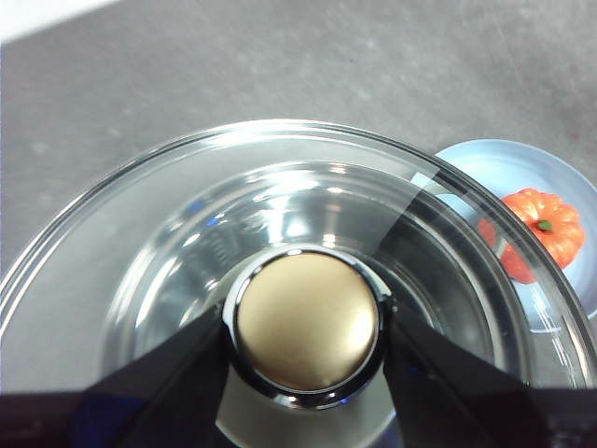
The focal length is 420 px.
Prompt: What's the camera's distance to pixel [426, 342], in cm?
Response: Somewhere near 9.8 cm.

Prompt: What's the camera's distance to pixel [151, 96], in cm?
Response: Somewhere near 51.0 cm.

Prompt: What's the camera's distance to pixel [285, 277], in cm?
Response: Somewhere near 11.0 cm.

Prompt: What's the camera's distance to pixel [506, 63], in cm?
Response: Somewhere near 54.1 cm.

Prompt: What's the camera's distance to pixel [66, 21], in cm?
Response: Somewhere near 57.8 cm.

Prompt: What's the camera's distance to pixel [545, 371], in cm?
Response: Somewhere near 15.5 cm.

